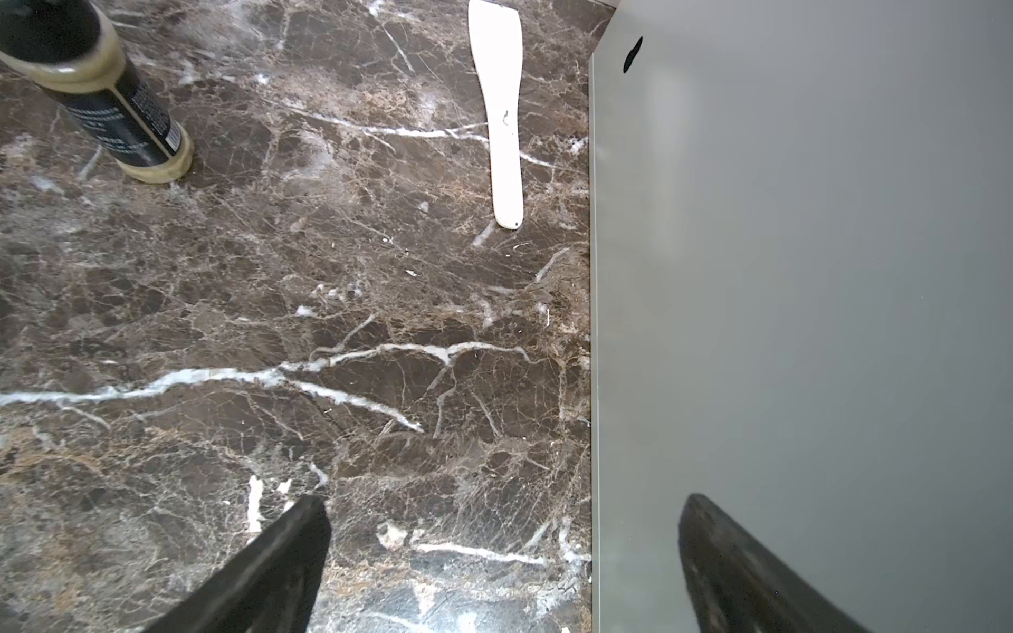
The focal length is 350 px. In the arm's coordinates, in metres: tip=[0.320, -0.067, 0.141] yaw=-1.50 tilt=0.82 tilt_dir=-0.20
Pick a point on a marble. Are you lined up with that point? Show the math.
Marble: at (276, 328)
Spot straight below the gripper: (438, 477)
Error right in the image ≈ -0.101 m
Error up in the image ≈ 0.080 m
Image right, in the arm's axes = (cos(yaw), sin(yaw)) = (cos(-1.50), sin(-1.50)) = (0.071, -0.997)
Image up, in the arm's axes = (-sin(yaw), cos(yaw)) = (0.997, 0.071)
Move = error right × image right + error up × image up = -0.101 × (0.071, -0.997) + 0.080 × (0.997, 0.071) = (0.073, 0.106) m
Target = tip + move = (0.320, -0.067) + (0.073, 0.106) = (0.393, 0.039) m
Length of the move = √(0.073² + 0.106²) = 0.129 m
Lined up (within 0.02 m)? 0.129 ≥ 0.02, so no
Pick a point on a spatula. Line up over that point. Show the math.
Spatula: at (494, 22)
Spot straight below the gripper: (438, 477)
Error right in the image ≈ 0.032 m
Error up in the image ≈ 0.358 m
Image right, in the arm's axes = (cos(yaw), sin(yaw)) = (cos(-1.50), sin(-1.50)) = (0.071, -0.997)
Image up, in the arm's axes = (-sin(yaw), cos(yaw)) = (0.997, 0.071)
Move = error right × image right + error up × image up = 0.032 × (0.071, -0.997) + 0.358 × (0.997, 0.071) = (0.359, -0.006) m
Target = tip + move = (0.320, -0.067) + (0.359, -0.006) = (0.679, -0.073) m
Length of the move = √(0.359² + (-0.006)²) = 0.359 m
Already lined up (within 0.02 m)? 0.359 ≥ 0.02, so no
